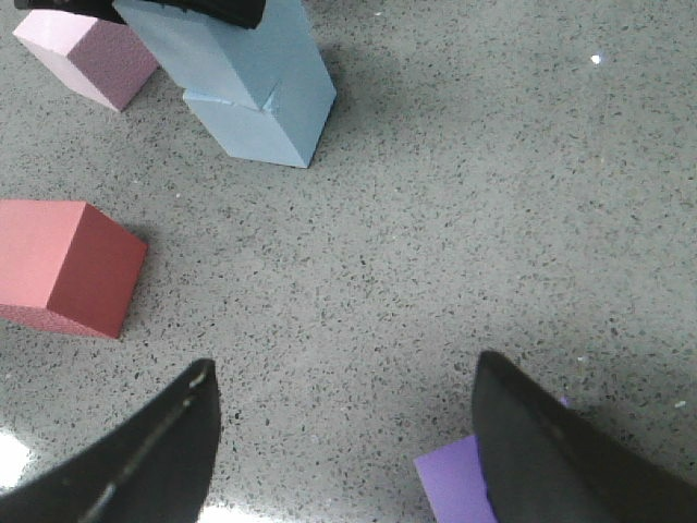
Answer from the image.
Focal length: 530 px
**Question:** From the camera's point of view, which is nearer: point (53, 105) or point (353, 488)?
**Answer:** Point (353, 488).

**Question:** What's the depth of point (525, 246) in this frame?
**Answer:** 28.8 cm.

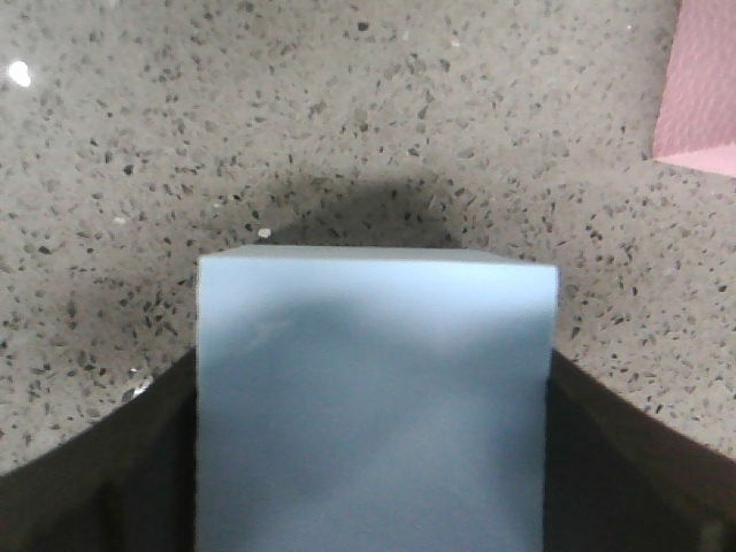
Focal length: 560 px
**Question:** From the camera's point of view, which is nearer: point (137, 284) or point (349, 414)?
**Answer:** Point (349, 414).

**Question:** What's the depth of point (162, 43) in this frame?
**Answer:** 14.8 cm.

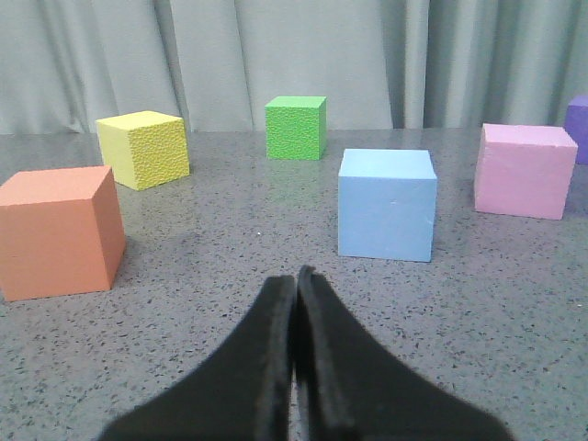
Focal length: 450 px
**Question:** From the camera's point of view, which is nearer: point (77, 173) or point (34, 58)?
**Answer:** Point (77, 173).

**Question:** What's the depth of point (436, 311) in this frame?
**Answer:** 25.3 cm.

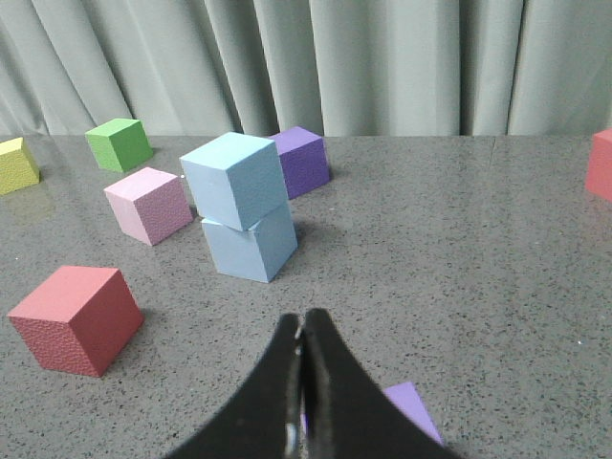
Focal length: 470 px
**Question:** From the camera's point of view, which is nearer: point (474, 205) or point (261, 319)?
**Answer:** Point (261, 319).

**Question:** What's the depth of point (365, 215) in this frame?
**Answer:** 50.0 cm.

